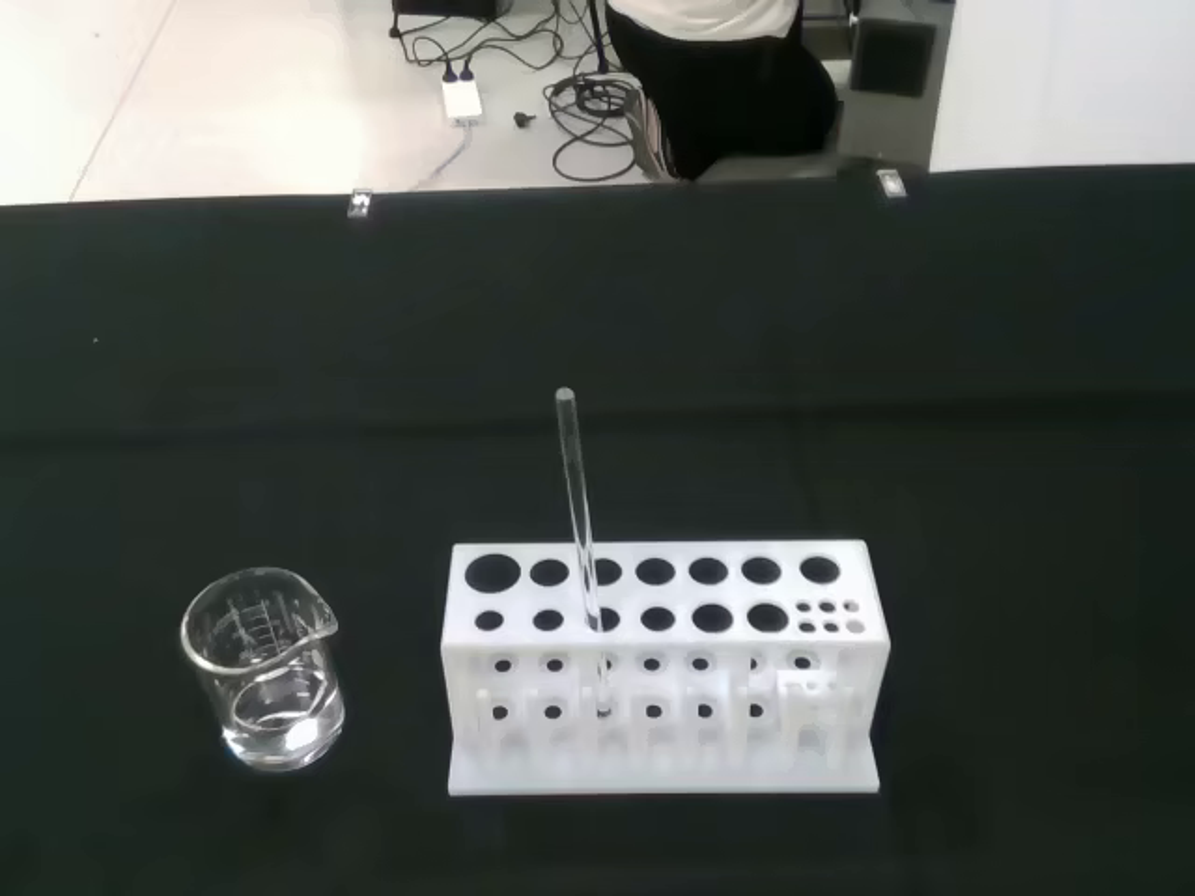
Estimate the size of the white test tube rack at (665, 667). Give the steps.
Real span: about 22.7 cm
Edges: (439, 648), (889, 643)
Apparent span = sqrt((889 - 439)^2 + (648 - 643)^2) = 450 px
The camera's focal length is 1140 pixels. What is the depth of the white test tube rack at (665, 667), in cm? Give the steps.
Distance from the camera = focal length * real span / apparent span = 1140 * 22.7 / 450 = 57.5 cm
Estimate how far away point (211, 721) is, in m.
0.65
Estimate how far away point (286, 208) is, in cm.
105.4
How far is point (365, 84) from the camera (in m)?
2.87
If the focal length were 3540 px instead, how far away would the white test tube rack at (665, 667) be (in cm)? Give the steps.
Distance from the camera = focal length * real span / apparent span = 3540 * 22.7 / 450 = 178.6 cm
